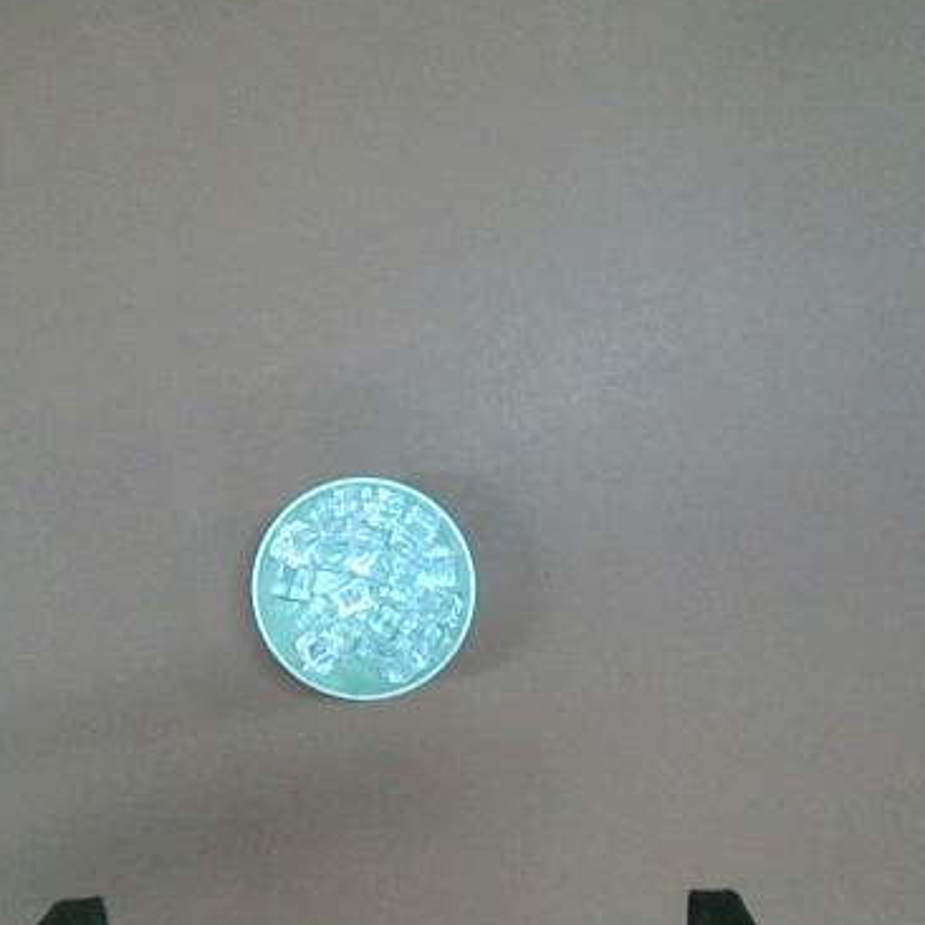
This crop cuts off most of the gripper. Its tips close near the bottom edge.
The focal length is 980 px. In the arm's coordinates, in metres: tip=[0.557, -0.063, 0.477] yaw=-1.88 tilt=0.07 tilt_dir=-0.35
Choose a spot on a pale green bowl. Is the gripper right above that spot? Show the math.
Pale green bowl: pixel (355, 678)
Where the gripper would land: (440, 617)
Error right in the picture ≈ -0.053 m
Error up in the picture ≈ -0.037 m
Picture right, in the arm's axes = (cos(yaw), sin(yaw)) = (cos(-1.88), sin(-1.88)) = (-0.304, -0.953)
Picture up, in the arm's axes = (-sin(yaw), cos(yaw)) = (0.953, -0.304)
Move = error right * picture right + error up * picture up = -0.053 * (-0.304, -0.953) + (-0.037) * (0.953, -0.304) = (-0.019, 0.062) m
Target = tip + move = (0.557, -0.063) + (-0.019, 0.062) = (0.538, -0.001) m
Length of the move = sqrt((-0.019)^2 + 0.062^2) = 0.065 m
Lined up (within 0.02 m)? 0.065 >= 0.02, so no
